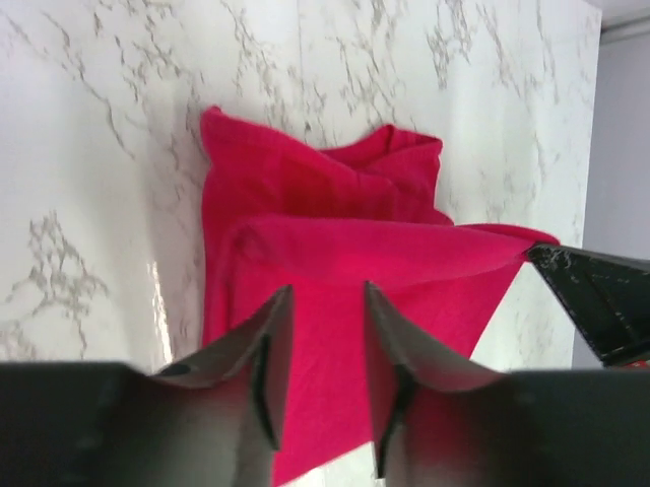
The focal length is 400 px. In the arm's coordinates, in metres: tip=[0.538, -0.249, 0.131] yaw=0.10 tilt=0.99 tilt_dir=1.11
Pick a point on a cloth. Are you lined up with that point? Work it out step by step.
Cloth: at (291, 197)
Going straight down, the gripper lands at: (231, 268)
Gap right in the picture ≈ 0.041 m
Gap up in the picture ≈ 0.039 m
Picture right, in the arm's axes = (cos(yaw), sin(yaw)) = (cos(0.10), sin(0.10)) = (0.995, 0.100)
Picture up, in the arm's axes = (-sin(yaw), cos(yaw)) = (-0.100, 0.995)
Move = gap right × picture right + gap up × picture up = 0.041 × (0.995, 0.100) + 0.039 × (-0.100, 0.995) = (0.037, 0.043) m
Goal = tip + move = (0.538, -0.249) + (0.037, 0.043) = (0.575, -0.206) m
Distance to move = √(0.037² + 0.043²) = 0.057 m
Lined up (within 0.02 m)? 0.057 ≥ 0.02, so no
